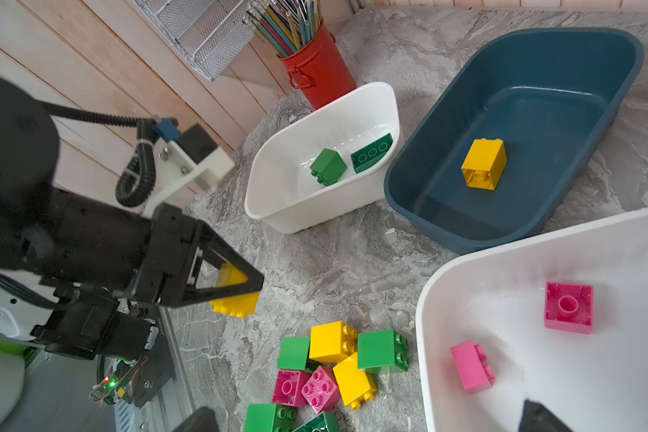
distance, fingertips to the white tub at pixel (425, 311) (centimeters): 16.6
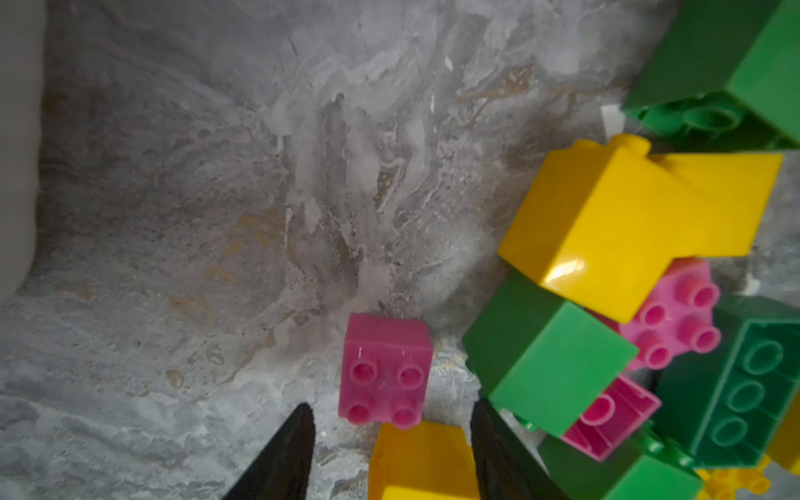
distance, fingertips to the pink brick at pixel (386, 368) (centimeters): 1.5
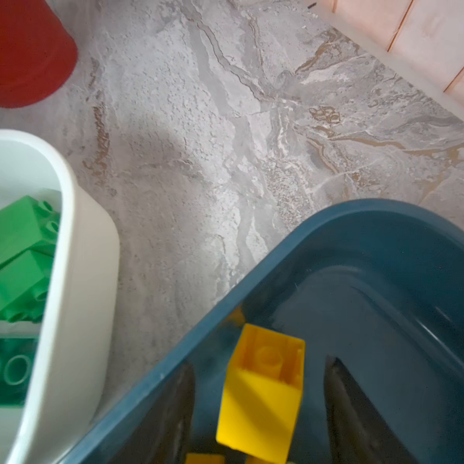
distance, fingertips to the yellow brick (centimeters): 2.4
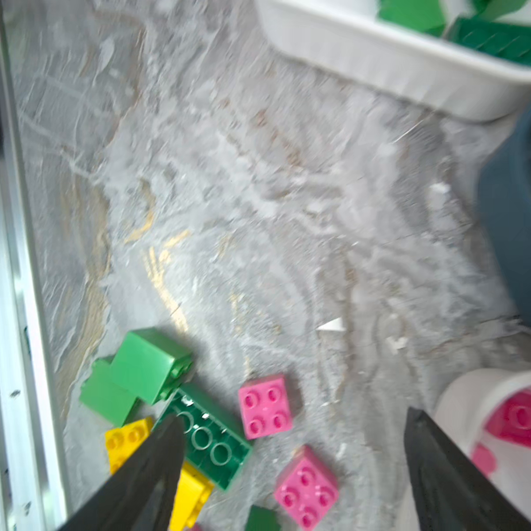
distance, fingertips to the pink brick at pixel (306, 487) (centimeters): 13.2
